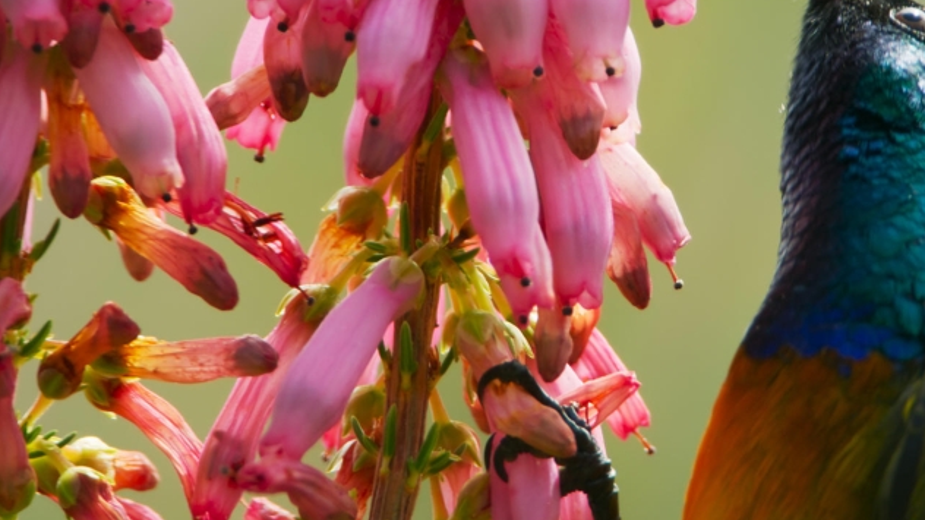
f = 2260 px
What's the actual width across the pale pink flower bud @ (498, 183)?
0.006 metres
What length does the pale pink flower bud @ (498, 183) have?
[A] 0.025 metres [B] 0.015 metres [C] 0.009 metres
A
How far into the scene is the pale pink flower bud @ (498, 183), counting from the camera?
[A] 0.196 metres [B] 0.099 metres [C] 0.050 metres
A
